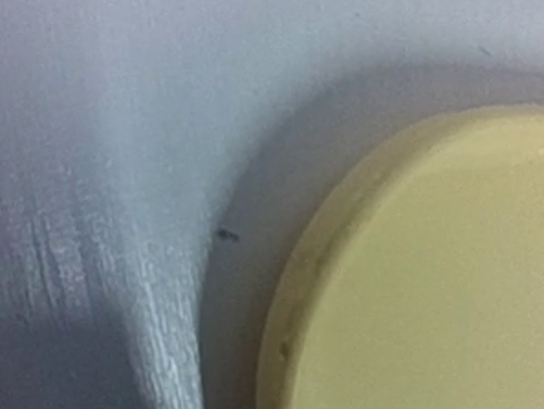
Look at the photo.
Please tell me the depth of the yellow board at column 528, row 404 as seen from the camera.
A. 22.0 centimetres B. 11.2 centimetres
B

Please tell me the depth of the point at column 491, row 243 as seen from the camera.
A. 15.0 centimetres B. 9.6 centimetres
B

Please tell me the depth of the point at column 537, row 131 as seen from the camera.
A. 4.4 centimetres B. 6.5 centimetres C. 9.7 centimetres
C

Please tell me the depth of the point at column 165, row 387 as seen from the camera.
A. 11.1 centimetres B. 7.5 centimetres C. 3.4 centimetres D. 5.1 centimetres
B

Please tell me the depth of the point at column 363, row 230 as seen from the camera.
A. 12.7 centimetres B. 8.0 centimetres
B

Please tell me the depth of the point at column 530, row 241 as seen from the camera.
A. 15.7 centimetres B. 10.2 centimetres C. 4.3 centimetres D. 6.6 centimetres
B

